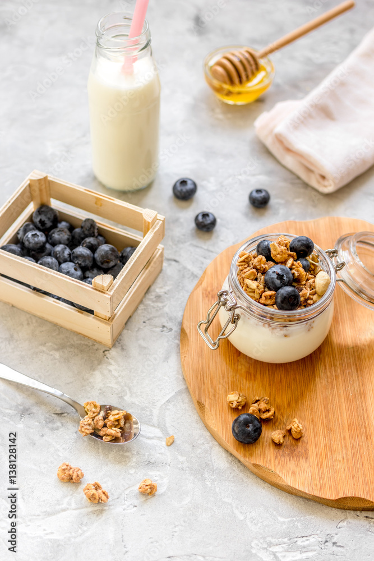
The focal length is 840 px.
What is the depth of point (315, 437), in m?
0.534
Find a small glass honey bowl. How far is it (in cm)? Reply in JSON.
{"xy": [239, 89], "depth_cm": 72.5}
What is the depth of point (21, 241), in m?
0.589
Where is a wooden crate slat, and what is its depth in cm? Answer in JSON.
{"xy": [97, 203], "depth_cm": 59.8}
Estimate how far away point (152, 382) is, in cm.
56.7
